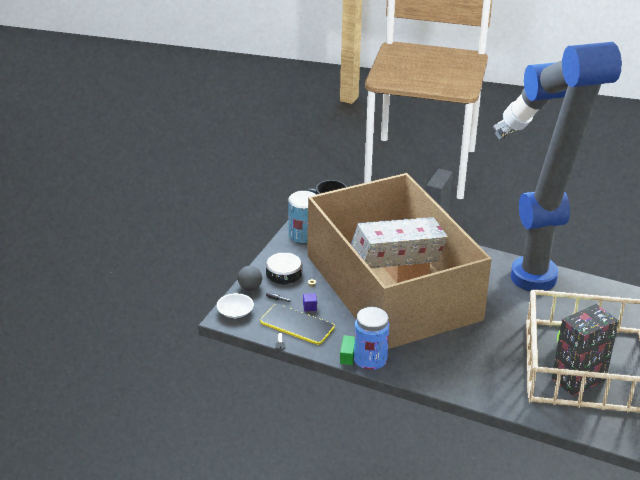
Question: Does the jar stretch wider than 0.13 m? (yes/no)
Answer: no

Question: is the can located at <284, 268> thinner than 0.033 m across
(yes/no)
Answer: no

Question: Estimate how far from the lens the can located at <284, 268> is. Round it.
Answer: The camera sees the can located at <284, 268> at a depth of 2.6 m.

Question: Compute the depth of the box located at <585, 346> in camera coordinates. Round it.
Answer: The camera depth at the box located at <585, 346> is 2.3 m.

